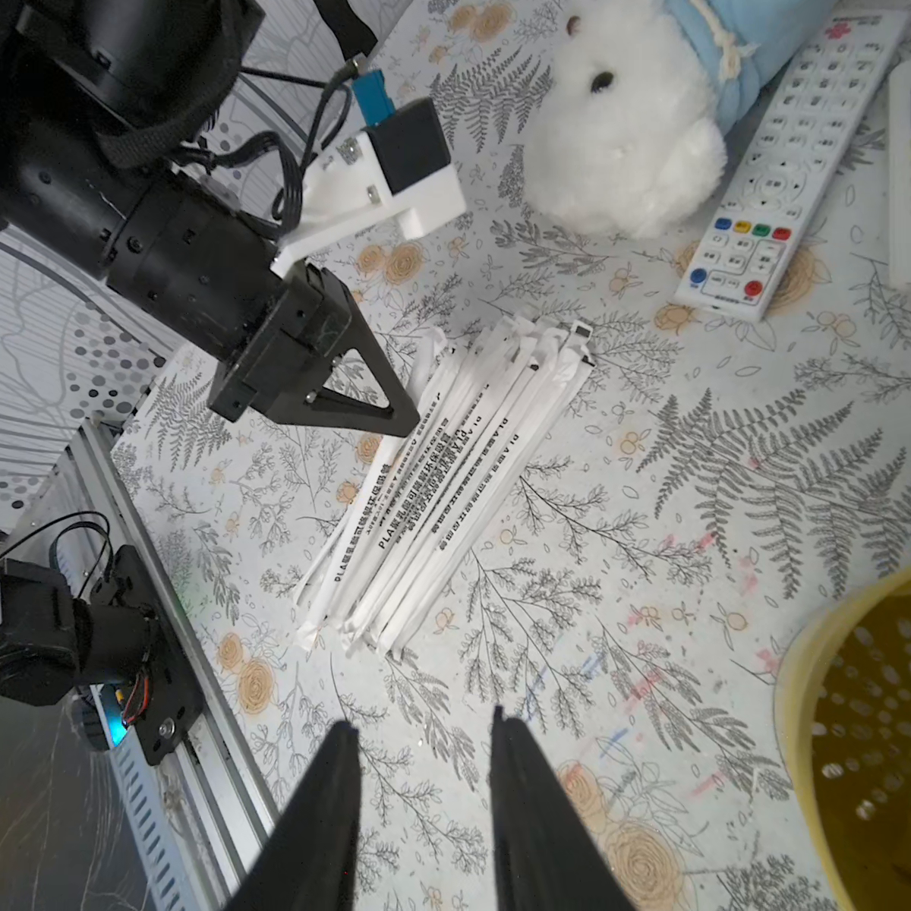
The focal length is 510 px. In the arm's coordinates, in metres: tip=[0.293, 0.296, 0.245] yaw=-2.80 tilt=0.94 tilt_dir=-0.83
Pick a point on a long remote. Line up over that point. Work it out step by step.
Long remote: pixel (835, 74)
Going straight down, the gripper lands at: (620, 701)
Error right in the picture ≈ 0.163 m
Error up in the picture ≈ 0.311 m
Picture right, in the arm's axes = (cos(yaw), sin(yaw)) = (cos(-2.80), sin(-2.80)) = (-0.942, -0.335)
Picture up, in the arm's axes = (-sin(yaw), cos(yaw)) = (0.335, -0.942)
Move = error right × picture right + error up × picture up = 0.163 × (-0.942, -0.335) + 0.311 × (0.335, -0.942) = (-0.049, -0.348) m
New position = tip + move = (0.293, 0.296) + (-0.049, -0.348) = (0.244, -0.052) m
Distance to move = √((-0.049)² + (-0.348)²) = 0.351 m
Lined up to begin with (within 0.02 m)? 0.351 ≥ 0.02, so no
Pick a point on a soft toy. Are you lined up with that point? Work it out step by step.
Soft toy: pixel (663, 67)
Going straight down, the gripper lands at: (620, 701)
Error right in the picture ≈ 0.074 m
Error up in the picture ≈ 0.292 m
Picture right, in the arm's axes = (cos(yaw), sin(yaw)) = (cos(-2.80), sin(-2.80)) = (-0.942, -0.335)
Picture up, in the arm's axes = (-sin(yaw), cos(yaw)) = (0.335, -0.942)
Move = error right × picture right + error up × picture up = 0.074 × (-0.942, -0.335) + 0.292 × (0.335, -0.942) = (0.028, -0.300) m
New position = tip + move = (0.293, 0.296) + (0.028, -0.300) = (0.321, -0.004) m
Distance to move = √(0.028² + (-0.300)²) = 0.301 m
Lined up (within 0.02 m)? 0.301 ≥ 0.02, so no
